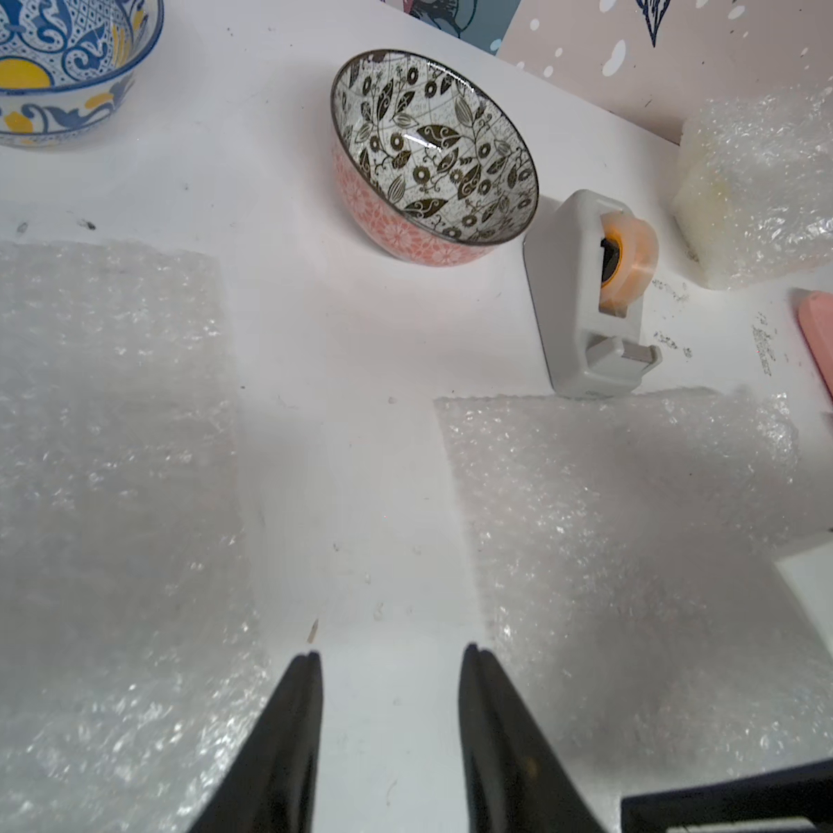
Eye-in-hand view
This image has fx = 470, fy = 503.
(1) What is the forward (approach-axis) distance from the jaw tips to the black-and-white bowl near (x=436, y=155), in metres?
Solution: Approximately 0.255 metres.
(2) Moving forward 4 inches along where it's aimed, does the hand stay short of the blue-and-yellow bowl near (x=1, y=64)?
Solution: Yep.
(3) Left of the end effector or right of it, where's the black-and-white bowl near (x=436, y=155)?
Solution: Right.
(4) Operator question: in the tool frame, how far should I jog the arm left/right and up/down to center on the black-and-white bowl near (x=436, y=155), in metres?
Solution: 0.028 metres right, then 0.088 metres up.
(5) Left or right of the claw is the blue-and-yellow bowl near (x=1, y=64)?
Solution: Left.
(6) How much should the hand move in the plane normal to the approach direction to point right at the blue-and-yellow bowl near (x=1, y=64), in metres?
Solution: 0.173 metres left, then 0.122 metres up.
